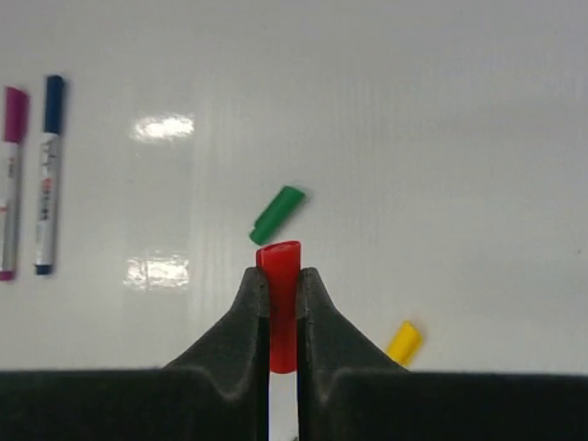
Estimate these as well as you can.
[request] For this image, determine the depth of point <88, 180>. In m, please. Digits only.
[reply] 0.344
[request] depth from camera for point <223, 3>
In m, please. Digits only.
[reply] 0.328
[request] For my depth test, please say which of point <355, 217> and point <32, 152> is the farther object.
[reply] point <32, 152>
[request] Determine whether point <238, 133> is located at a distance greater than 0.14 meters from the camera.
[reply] yes
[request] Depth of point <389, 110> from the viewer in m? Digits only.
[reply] 0.294
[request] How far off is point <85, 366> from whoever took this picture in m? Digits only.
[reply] 0.333
